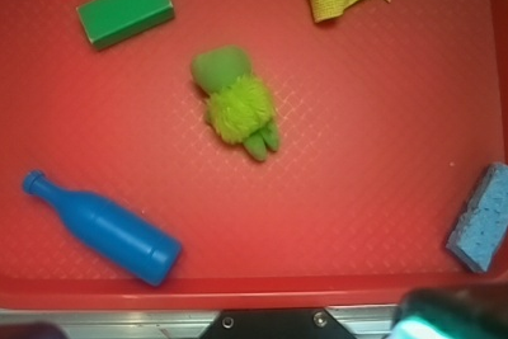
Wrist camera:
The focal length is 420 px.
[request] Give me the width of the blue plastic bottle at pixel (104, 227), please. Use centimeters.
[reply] It's about 3.2 centimeters across.
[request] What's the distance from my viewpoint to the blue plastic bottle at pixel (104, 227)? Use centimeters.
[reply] That's 25.9 centimeters.
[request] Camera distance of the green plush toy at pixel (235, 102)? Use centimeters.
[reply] I'd say 25.8 centimeters.
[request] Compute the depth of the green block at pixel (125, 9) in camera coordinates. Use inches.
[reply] Maybe 11.0 inches.
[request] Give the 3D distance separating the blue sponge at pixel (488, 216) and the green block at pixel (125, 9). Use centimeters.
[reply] My estimate is 28.0 centimeters.
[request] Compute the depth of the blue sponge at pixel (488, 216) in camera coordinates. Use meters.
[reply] Roughly 0.270 meters from the viewpoint.
